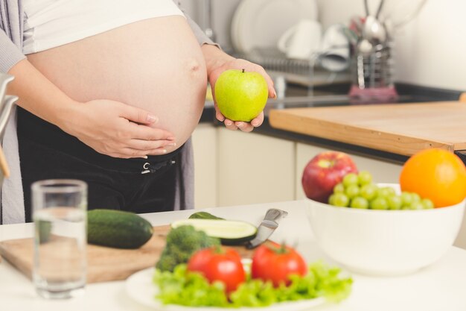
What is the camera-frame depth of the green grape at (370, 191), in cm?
143.3
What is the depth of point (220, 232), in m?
1.565
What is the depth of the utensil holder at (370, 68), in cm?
346.9
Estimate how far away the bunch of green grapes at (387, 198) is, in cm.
143.4
